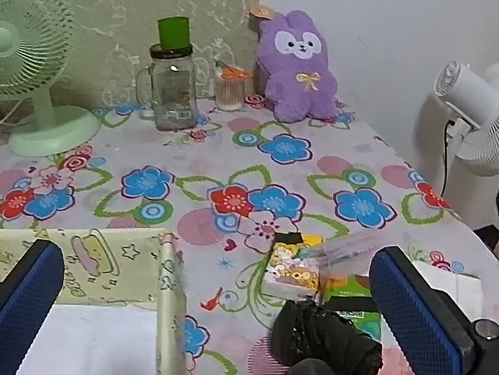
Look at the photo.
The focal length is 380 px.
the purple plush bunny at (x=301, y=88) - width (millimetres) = 115
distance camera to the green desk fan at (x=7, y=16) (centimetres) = 43.8
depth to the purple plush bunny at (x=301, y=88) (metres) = 0.648
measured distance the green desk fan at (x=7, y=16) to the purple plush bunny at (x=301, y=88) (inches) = 19.1
